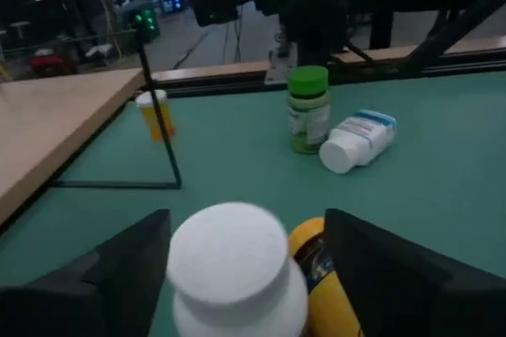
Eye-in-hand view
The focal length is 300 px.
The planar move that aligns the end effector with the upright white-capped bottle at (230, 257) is 0.2 inches left and 0.7 inches down.
